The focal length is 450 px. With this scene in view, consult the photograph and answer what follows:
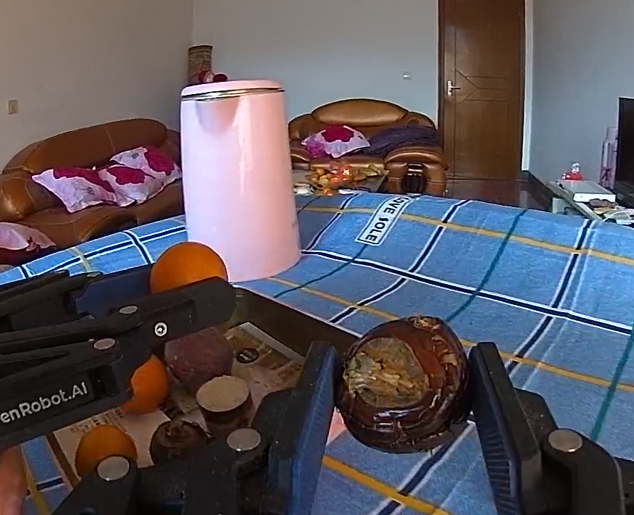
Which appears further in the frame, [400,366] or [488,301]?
[488,301]

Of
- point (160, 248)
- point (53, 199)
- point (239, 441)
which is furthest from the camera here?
point (53, 199)

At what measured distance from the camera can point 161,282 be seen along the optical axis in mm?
189

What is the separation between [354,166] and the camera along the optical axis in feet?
10.30

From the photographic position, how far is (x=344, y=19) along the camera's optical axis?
394.0cm

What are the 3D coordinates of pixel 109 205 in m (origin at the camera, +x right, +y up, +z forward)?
(-1.147, 0.268, 2.247)

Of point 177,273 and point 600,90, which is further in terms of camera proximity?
point 600,90

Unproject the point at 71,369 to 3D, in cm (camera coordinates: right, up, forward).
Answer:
(-7.1, -3.1, 11.0)

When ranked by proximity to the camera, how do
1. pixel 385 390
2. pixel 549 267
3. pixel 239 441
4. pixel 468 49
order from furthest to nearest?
pixel 468 49 > pixel 549 267 > pixel 385 390 > pixel 239 441

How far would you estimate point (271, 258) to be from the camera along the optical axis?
0.50 metres

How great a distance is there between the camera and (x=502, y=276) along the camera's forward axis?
40.8 centimetres

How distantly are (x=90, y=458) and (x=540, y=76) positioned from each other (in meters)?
4.35

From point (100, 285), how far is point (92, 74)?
3.57 m

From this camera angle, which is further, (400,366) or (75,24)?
(75,24)

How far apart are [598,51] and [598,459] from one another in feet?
9.91

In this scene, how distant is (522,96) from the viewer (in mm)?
3906

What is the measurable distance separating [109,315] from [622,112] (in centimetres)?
223.7

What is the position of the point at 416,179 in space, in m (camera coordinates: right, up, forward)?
(0.745, 0.589, 3.257)

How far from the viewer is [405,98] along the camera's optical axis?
4.11 metres

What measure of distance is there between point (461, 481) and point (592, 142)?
2.94 meters

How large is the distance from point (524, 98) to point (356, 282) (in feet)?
14.13

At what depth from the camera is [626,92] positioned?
188.2 cm

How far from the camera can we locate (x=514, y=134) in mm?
4060
